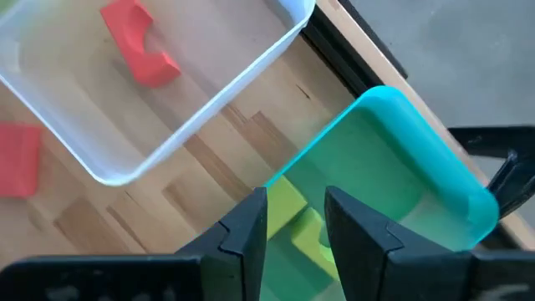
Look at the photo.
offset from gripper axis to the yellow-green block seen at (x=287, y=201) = right: 0.001 m, down: 0.056 m
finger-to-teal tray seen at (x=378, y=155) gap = 0.160 m
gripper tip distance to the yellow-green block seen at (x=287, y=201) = 0.107 m
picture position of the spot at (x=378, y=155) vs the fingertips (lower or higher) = higher
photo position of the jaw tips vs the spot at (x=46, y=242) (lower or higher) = higher
